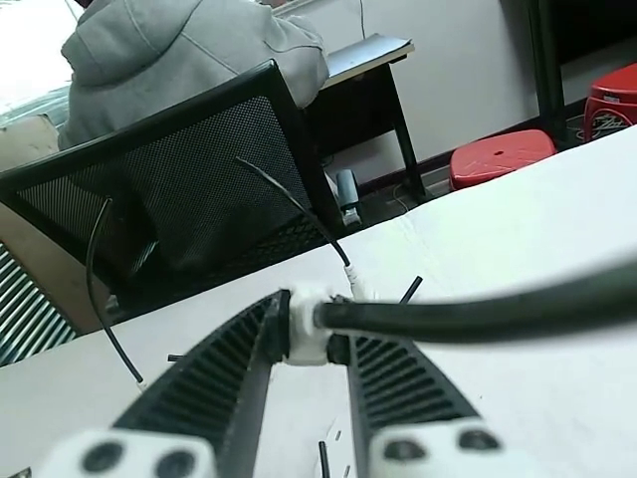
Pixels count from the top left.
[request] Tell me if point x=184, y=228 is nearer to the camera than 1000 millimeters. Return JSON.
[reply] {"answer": true}
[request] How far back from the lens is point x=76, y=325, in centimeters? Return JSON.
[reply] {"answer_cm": 109.2}
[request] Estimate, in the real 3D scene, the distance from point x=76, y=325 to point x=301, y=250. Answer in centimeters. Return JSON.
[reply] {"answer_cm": 66.2}
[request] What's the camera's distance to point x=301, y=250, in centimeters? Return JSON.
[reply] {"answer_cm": 79.7}
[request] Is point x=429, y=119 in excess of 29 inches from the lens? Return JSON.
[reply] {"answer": true}
